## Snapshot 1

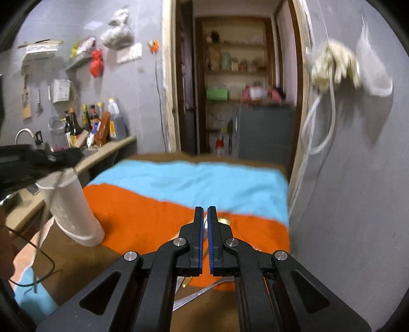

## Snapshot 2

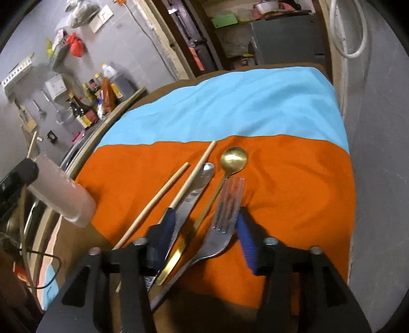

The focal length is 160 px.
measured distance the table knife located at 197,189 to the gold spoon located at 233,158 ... 4.5 centimetres
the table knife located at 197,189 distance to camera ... 14.7 centimetres
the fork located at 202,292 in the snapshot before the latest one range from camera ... 15.2 centimetres
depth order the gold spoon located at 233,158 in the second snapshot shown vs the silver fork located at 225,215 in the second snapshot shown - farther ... the gold spoon
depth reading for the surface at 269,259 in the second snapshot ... 6.6 centimetres
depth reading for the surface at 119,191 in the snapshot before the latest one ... 33.6 centimetres
